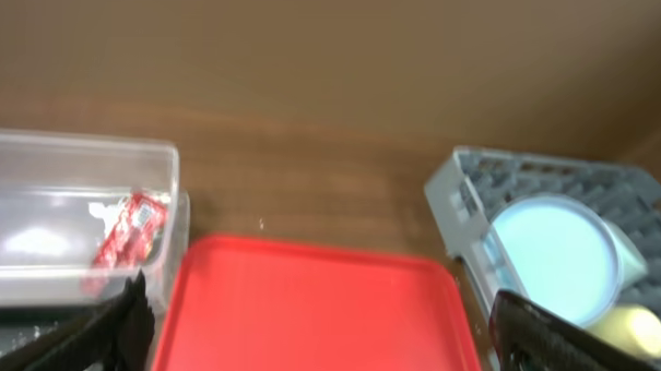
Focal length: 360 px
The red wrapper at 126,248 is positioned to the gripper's left.
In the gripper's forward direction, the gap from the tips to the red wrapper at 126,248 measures 285 millimetres.
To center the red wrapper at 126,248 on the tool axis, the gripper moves 242 millimetres left and 192 millimetres down.
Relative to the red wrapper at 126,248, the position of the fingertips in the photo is lower.
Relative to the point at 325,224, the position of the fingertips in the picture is lower.
